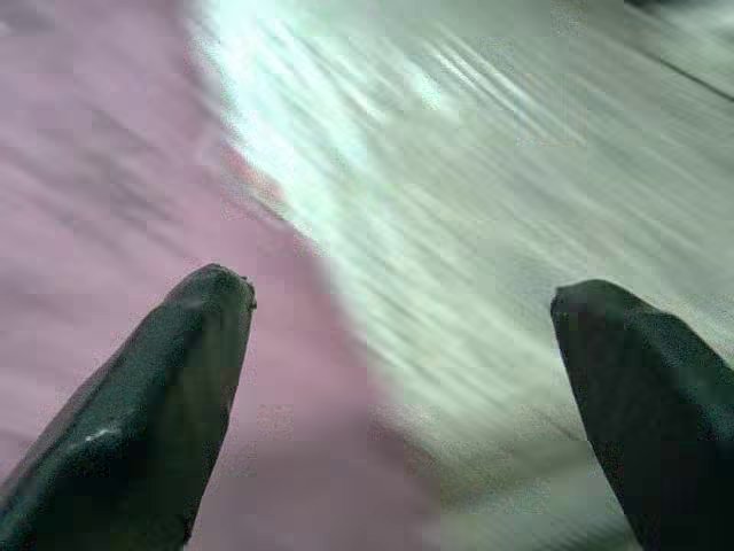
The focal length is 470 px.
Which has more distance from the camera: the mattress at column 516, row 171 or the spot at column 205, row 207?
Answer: mattress at column 516, row 171
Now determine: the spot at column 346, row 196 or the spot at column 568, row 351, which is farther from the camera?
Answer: spot at column 346, row 196
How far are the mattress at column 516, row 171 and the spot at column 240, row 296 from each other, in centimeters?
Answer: 38.1
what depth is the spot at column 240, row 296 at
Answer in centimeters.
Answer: 9.6
